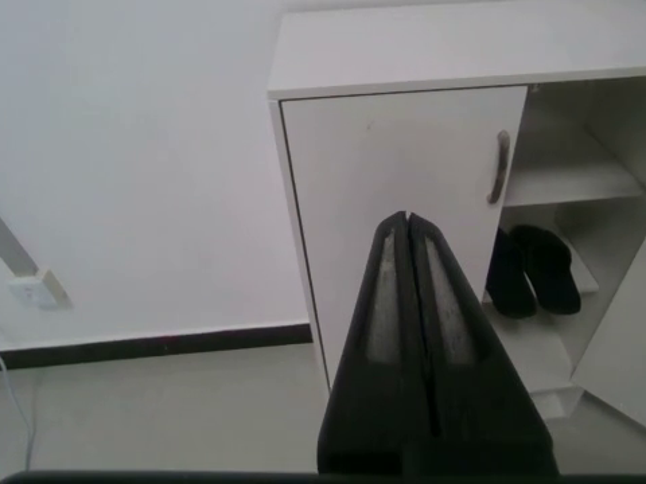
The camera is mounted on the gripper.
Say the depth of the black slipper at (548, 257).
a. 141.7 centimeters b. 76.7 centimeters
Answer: b
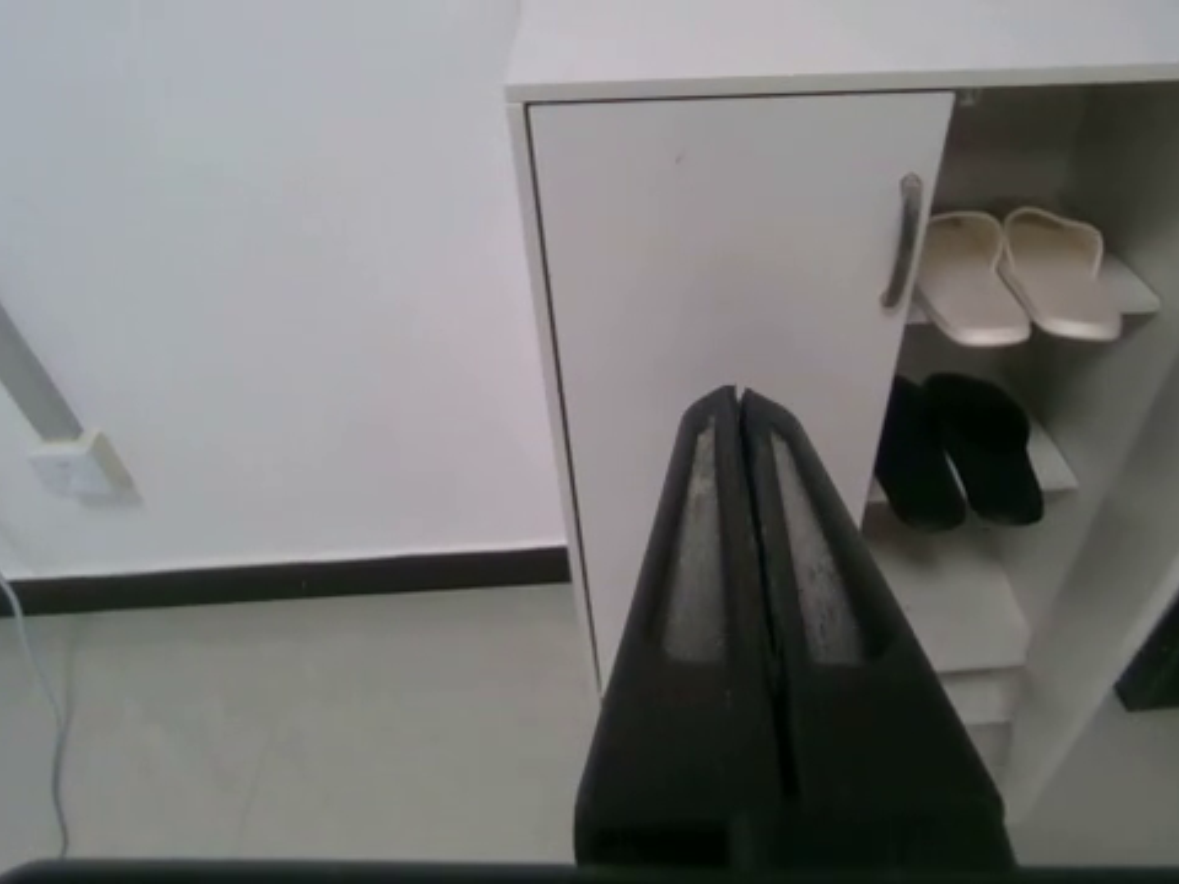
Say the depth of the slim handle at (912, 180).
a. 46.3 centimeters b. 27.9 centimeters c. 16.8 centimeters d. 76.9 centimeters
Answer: a
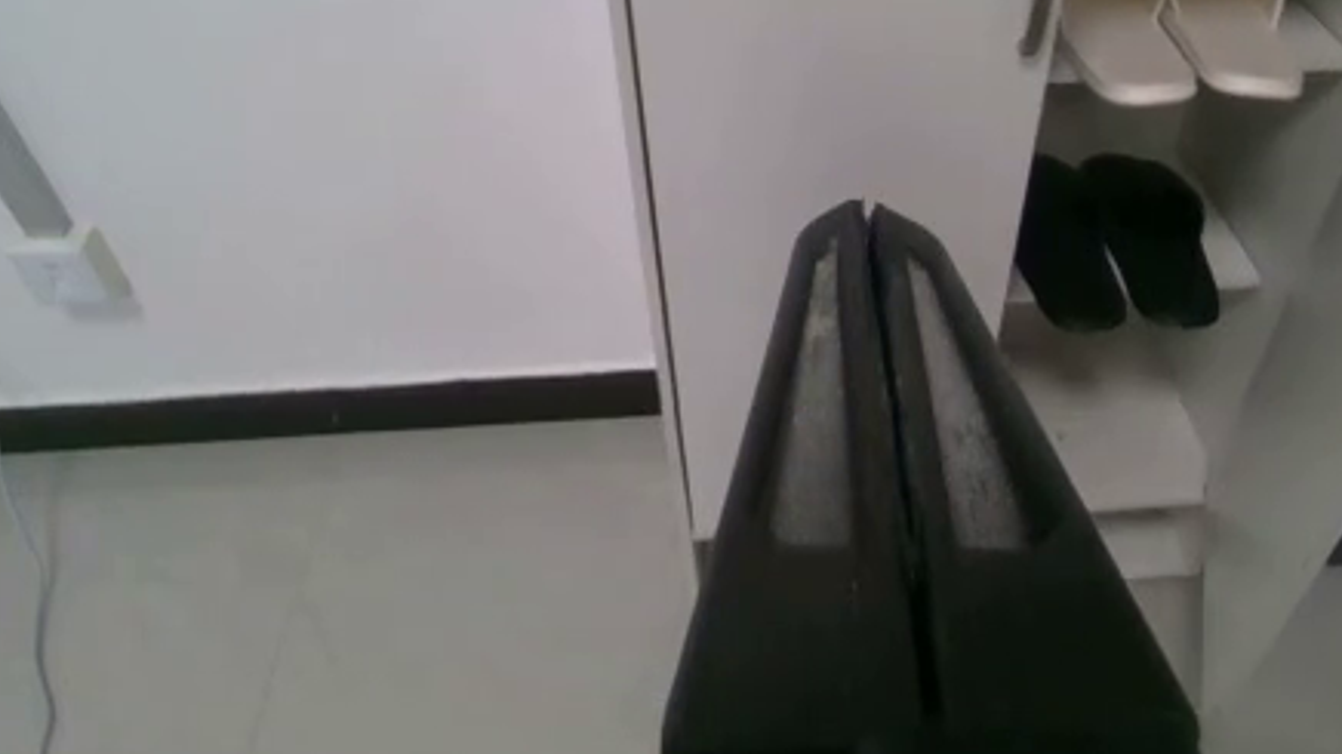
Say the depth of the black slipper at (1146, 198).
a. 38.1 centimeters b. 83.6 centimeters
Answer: b
